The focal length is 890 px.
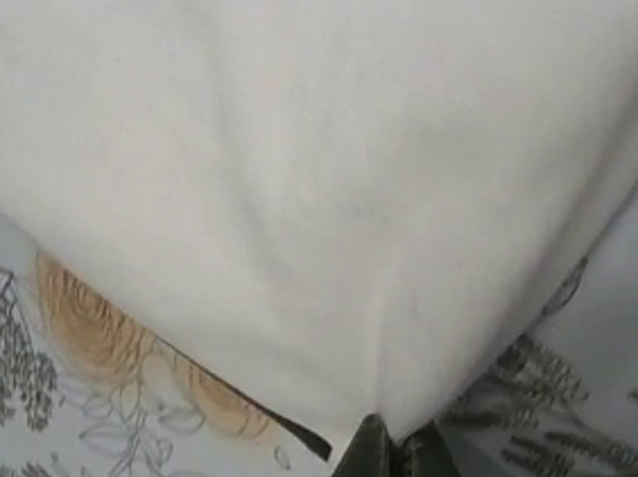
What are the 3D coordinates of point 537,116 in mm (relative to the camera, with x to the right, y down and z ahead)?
(29, -16, 116)

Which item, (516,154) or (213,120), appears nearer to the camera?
(516,154)

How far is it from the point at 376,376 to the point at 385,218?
2.5 cm

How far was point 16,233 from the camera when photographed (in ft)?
0.708

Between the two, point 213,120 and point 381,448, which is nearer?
point 381,448

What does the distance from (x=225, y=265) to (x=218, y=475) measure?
0.058m

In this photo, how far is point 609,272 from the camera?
0.414 feet

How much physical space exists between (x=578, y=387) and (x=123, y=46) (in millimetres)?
96

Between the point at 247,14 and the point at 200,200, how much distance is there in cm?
3.1

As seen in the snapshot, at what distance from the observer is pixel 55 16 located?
170 millimetres

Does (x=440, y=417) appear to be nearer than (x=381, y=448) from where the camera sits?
No

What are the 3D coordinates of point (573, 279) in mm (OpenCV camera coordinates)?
(38, 6, 129)

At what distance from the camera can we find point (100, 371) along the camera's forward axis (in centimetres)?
20.5

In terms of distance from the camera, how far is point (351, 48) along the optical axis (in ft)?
0.430

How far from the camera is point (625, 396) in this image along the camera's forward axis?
0.127 meters

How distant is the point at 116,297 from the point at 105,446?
5.6cm

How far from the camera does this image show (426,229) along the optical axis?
0.419 ft

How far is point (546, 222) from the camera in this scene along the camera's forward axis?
12.0cm

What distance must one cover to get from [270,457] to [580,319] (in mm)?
74

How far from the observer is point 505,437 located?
5.55 inches

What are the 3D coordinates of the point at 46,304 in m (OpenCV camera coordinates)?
(-0.063, 0.016, 0.213)
